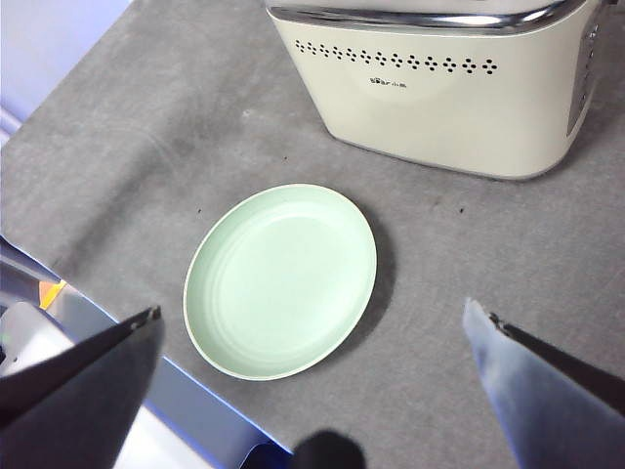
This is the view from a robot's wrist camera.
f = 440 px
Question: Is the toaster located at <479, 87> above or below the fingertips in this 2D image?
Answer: above

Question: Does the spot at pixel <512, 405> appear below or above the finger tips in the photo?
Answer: below

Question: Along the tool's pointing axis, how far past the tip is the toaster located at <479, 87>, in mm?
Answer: around 208 millimetres

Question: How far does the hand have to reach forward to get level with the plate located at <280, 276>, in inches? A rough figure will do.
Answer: around 11 inches

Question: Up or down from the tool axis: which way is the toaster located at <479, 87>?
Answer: up

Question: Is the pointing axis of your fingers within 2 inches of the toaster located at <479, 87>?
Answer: nope

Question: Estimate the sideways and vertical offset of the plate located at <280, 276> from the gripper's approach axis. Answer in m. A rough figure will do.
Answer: left: 0.04 metres; down: 0.13 metres

